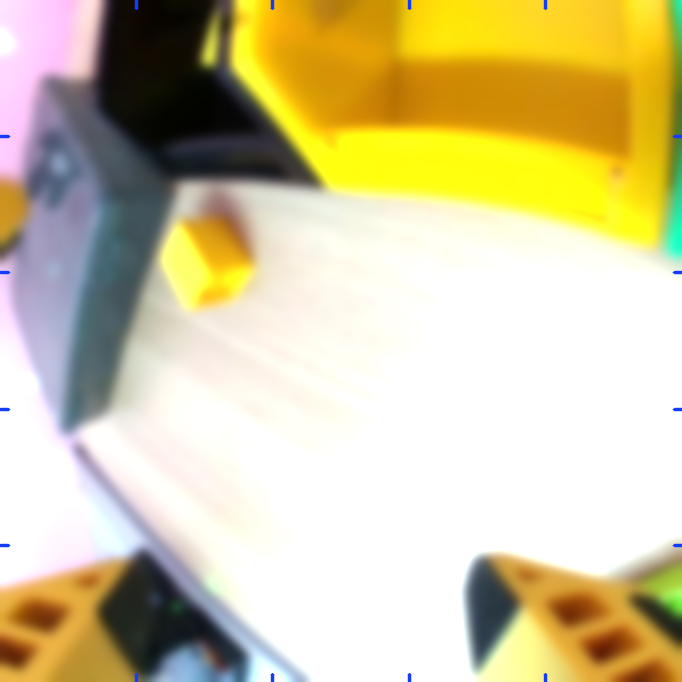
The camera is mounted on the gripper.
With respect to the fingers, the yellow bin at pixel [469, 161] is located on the right.
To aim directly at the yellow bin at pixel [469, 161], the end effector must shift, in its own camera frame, up.
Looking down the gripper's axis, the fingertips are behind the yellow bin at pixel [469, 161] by 7.5 centimetres.
